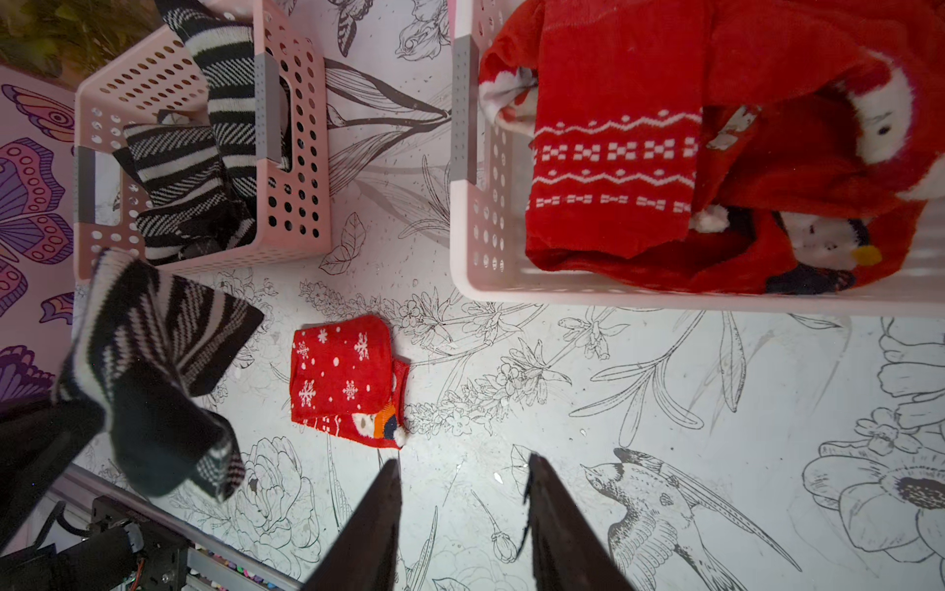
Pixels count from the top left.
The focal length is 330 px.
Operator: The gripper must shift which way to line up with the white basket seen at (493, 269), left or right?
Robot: Right.
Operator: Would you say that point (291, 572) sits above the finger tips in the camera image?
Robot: No.
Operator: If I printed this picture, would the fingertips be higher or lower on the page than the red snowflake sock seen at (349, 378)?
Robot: Lower.
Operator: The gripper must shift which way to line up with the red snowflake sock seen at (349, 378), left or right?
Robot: Left.
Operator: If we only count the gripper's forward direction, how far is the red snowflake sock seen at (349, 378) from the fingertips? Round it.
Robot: Roughly 17 centimeters.
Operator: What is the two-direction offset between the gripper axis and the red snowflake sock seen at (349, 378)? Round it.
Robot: Left: 11 centimeters / down: 11 centimeters.
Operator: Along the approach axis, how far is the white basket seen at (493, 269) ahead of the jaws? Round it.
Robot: Roughly 14 centimeters.
